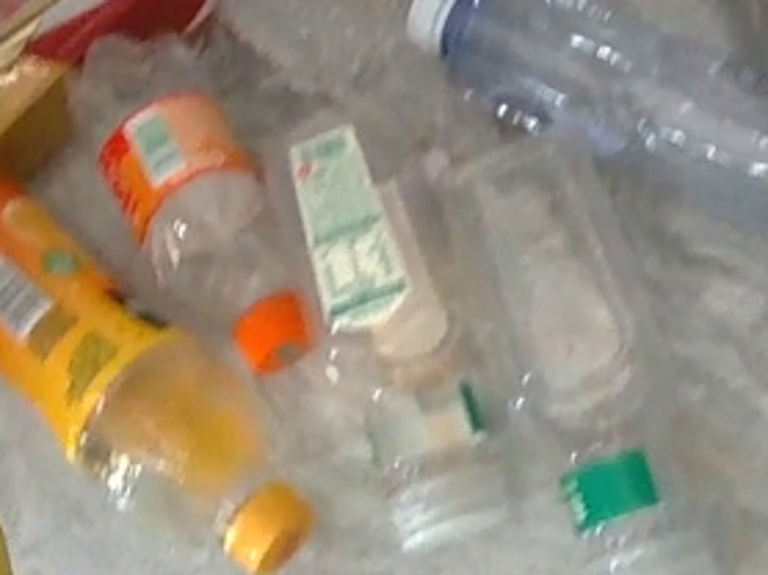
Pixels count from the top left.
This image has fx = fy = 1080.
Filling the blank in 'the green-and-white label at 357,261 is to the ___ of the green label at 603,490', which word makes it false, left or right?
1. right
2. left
1. right
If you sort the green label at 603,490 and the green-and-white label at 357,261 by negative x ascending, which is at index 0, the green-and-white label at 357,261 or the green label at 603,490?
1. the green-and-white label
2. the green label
2. the green label
